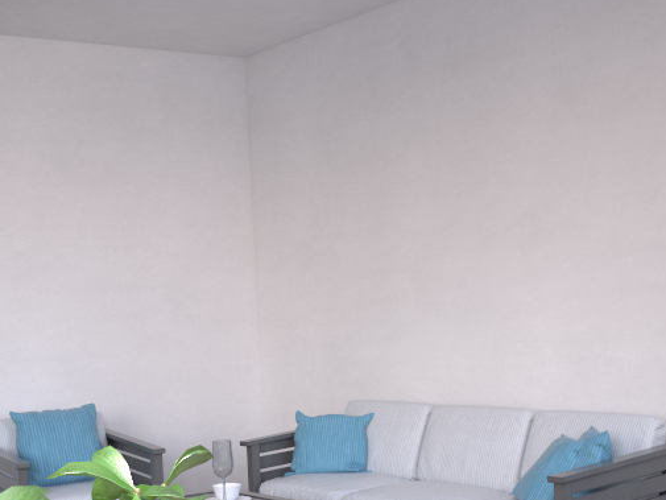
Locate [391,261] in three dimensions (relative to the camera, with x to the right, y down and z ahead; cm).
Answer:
(31, 7, 646)

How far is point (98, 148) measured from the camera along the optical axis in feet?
22.4

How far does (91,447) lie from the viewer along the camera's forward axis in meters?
6.11

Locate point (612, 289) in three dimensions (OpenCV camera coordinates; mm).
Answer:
(1229, 179, 5314)

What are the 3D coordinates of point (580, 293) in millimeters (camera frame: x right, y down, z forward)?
(1121, 202, 5452)

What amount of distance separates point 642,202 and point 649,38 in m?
0.69

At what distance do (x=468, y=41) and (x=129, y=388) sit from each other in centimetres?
277

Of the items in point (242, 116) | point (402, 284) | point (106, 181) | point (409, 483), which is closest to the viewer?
point (409, 483)

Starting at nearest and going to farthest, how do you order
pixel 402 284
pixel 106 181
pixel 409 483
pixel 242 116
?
pixel 409 483 < pixel 402 284 < pixel 106 181 < pixel 242 116

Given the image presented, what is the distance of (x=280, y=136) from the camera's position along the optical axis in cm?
725

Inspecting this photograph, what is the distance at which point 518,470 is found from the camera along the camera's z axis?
5.38m

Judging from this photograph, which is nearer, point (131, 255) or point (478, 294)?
point (478, 294)

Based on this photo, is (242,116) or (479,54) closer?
(479,54)

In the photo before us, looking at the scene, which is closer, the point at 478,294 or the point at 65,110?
the point at 478,294

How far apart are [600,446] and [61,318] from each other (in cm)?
325

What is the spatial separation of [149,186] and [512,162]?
2.33 m

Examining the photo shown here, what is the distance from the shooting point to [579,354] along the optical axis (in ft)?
17.9

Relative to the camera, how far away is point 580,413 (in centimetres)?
521

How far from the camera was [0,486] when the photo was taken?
577cm

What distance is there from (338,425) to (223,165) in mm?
2023

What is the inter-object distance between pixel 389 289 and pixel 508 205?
0.96 m

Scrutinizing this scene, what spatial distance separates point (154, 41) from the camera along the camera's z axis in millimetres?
6926

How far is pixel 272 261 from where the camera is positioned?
7.33 meters
